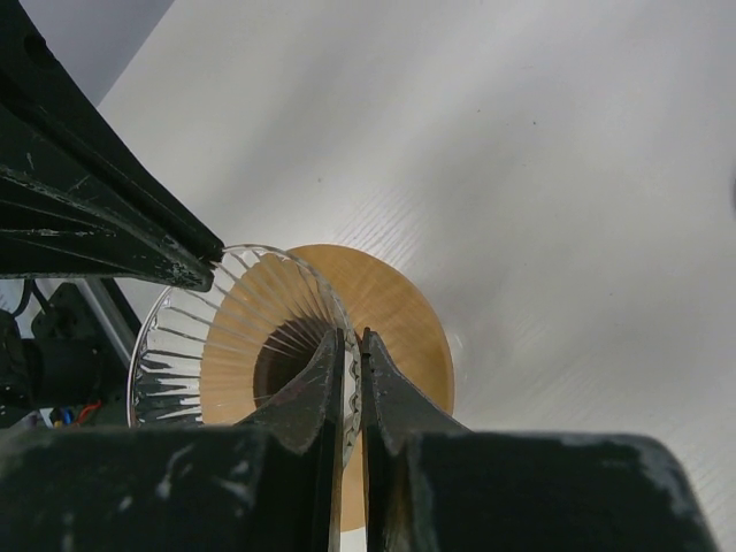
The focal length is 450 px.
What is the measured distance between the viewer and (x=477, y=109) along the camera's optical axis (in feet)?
1.080

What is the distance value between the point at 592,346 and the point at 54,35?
0.614 meters

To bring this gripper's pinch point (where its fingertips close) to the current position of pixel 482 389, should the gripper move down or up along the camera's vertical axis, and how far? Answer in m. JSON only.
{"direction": "down", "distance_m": 0.053}

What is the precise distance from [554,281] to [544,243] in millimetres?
26

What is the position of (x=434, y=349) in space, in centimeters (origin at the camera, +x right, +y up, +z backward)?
(2.5, -2.6, -17.2)

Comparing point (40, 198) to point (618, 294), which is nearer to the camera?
point (40, 198)

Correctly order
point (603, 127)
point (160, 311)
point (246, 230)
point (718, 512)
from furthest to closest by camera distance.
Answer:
point (246, 230) → point (603, 127) → point (718, 512) → point (160, 311)

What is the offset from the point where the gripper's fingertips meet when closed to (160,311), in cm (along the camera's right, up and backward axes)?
(-7.9, 0.8, -3.0)

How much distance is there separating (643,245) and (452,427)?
259mm

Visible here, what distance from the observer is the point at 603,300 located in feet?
0.916

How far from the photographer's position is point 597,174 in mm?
291

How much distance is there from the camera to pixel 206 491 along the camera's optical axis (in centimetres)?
3.1

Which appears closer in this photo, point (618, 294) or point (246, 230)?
point (618, 294)

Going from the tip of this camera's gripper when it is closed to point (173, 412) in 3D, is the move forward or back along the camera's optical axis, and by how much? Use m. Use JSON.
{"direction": "forward", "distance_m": 0.039}

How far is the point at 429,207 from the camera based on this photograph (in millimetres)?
333

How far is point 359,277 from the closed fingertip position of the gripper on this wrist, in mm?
44

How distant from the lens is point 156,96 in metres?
0.468

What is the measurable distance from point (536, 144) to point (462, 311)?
0.126 meters

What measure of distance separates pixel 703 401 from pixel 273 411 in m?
0.271

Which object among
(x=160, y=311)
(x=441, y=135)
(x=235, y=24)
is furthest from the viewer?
(x=235, y=24)

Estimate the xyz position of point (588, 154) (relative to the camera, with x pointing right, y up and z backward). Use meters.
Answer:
(0.145, 0.083, -0.295)

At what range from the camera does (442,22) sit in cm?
35.1

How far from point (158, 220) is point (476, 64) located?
0.282m

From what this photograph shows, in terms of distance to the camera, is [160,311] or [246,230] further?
[246,230]

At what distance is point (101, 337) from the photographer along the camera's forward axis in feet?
1.423

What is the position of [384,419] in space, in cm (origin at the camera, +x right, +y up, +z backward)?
(0.3, -2.4, -7.8)

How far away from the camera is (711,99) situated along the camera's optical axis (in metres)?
0.272
